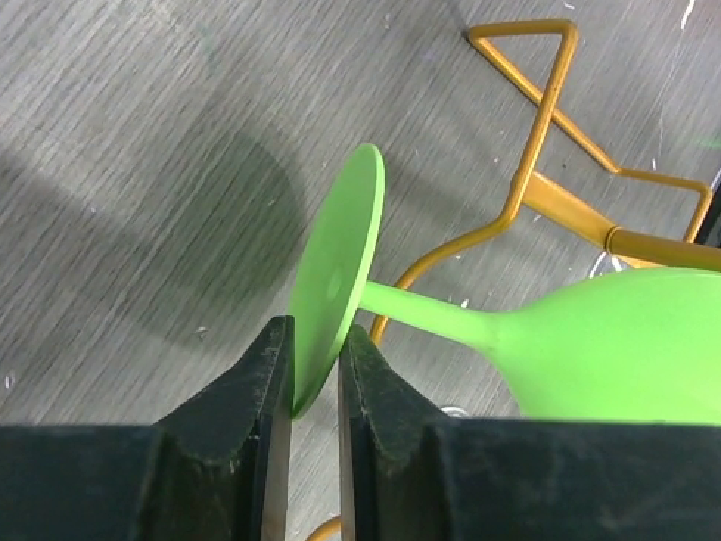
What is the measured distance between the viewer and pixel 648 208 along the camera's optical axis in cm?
37.8

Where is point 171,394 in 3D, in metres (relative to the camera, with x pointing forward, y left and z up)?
(0.173, 0.058, -0.038)

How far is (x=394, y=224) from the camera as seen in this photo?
222mm

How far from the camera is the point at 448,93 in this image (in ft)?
0.733

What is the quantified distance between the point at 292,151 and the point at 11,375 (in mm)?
101

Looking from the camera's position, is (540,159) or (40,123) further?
(540,159)

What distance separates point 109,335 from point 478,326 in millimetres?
101

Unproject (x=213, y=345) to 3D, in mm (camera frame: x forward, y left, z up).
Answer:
(179, 46, -24)

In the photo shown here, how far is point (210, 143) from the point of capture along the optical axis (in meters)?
0.161

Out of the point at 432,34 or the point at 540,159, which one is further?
the point at 540,159

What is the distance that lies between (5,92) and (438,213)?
0.161 meters

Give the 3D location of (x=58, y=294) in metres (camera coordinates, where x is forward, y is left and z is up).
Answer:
(0.143, 0.077, -0.006)

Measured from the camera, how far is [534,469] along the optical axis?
3.4 centimetres

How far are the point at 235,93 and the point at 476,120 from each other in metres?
0.113

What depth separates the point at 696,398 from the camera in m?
0.135

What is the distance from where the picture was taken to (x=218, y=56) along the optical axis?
0.513ft

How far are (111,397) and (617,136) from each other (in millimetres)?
290

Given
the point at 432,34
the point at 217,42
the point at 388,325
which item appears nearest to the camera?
the point at 217,42

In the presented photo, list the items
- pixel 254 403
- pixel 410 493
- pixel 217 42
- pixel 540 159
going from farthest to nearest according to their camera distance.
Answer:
pixel 540 159
pixel 217 42
pixel 254 403
pixel 410 493

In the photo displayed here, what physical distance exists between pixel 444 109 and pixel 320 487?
0.514ft

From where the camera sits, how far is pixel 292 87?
175mm

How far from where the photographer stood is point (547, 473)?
1.33 inches

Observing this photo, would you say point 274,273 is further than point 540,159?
No
